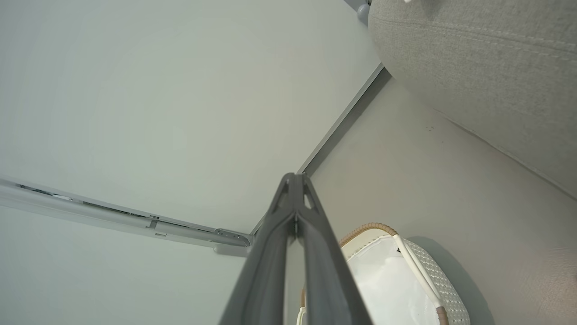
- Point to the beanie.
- Can't see any beanie.
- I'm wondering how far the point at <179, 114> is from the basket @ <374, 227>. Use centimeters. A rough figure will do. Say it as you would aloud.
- Sixty-six centimetres.
